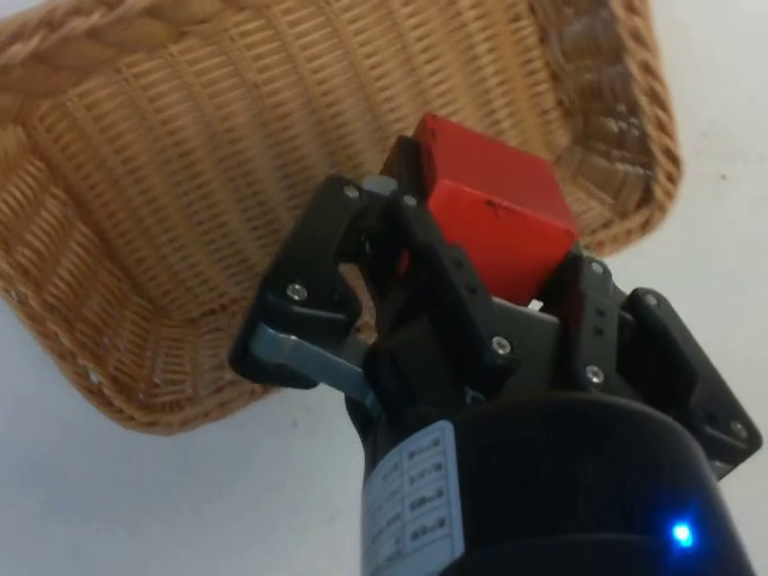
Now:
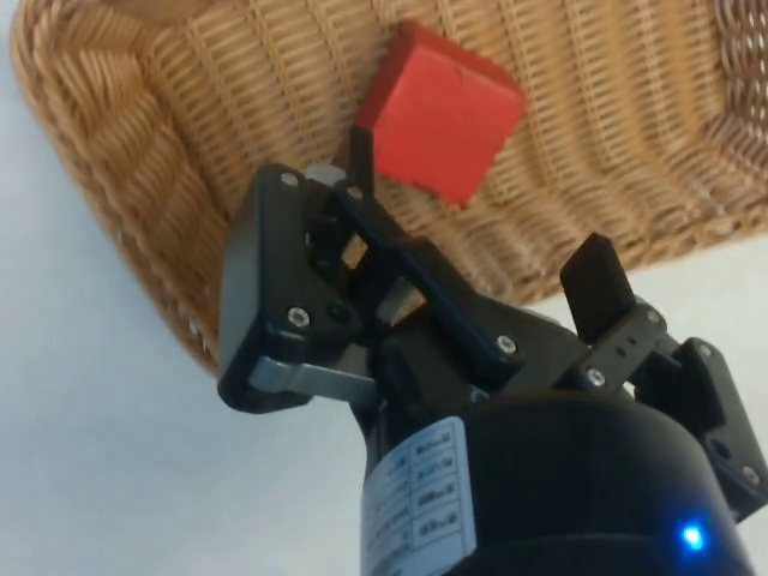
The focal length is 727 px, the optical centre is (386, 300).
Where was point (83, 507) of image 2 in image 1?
[12, 555]
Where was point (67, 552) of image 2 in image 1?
out of view
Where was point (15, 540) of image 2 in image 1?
out of view
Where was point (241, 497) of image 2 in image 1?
[168, 534]
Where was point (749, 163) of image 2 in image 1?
[596, 191]
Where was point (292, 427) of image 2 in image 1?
[210, 463]
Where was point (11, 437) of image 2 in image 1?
out of view
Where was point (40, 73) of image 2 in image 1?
out of view
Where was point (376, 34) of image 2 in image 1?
[246, 93]
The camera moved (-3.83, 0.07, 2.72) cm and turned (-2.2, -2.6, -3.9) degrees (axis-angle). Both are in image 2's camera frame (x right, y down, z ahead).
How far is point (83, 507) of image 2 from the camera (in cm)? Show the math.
Same point in image 1: (12, 555)
Lens distortion: small
With the camera's turn undone = (12, 555) rotated by (2.2, 2.6, 3.9) degrees = (42, 495)
Shift in x = 42 − 83 = -41 px
Pixels from centre = 42 − 386 = -344 px
Depth = (focal length × move right − pixels from centre × move ahead) / shift = (727 × (-3.83) − (-344) × 2.72) / (-41) = (-2784.41 − (-935.68)) / (-41) = -1848.73 / (-41) = 45.1 cm
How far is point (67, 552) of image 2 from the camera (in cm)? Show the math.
Same point in image 1: out of view, so can't triangulate
Depth ≈ 47.6 cm
